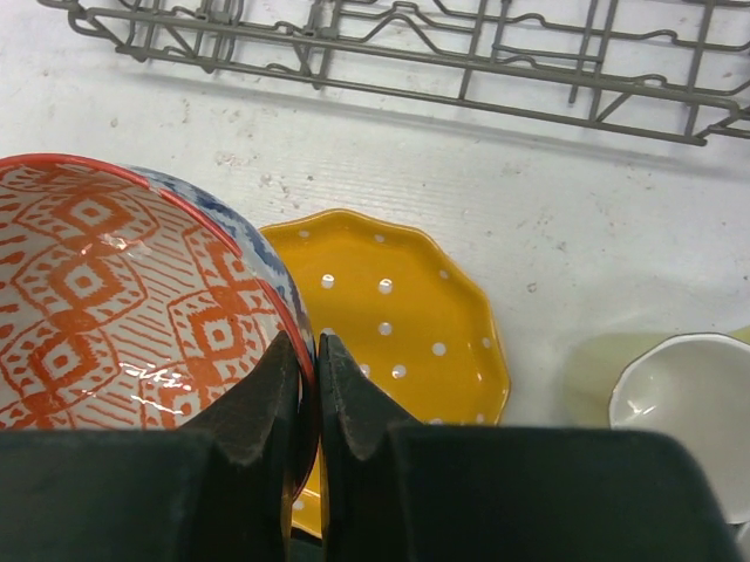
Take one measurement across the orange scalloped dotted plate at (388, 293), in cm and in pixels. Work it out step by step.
True size ≈ 15.9 cm
Opposite edges: (295, 220), (506, 398)
Size in the image = √((506 − 295)² + (398 − 220)²) = 276 px
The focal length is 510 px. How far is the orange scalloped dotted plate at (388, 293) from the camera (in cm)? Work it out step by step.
Depth = focal length × true size / size in the image = 510 × 15.9 / 276 = 29.4 cm
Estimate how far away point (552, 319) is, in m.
0.341
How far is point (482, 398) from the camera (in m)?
0.296
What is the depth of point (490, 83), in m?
0.352
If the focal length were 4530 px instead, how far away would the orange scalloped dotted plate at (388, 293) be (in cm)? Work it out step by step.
Depth = focal length × true size / size in the image = 4530 × 15.9 / 276 = 261.0 cm
